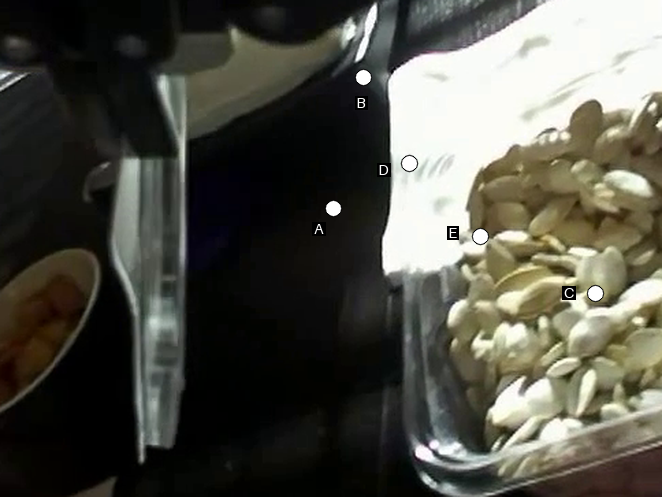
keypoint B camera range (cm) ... 62
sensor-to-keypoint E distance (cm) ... 44
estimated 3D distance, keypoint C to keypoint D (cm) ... 20
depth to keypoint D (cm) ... 55
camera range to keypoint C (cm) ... 37
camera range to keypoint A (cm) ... 58
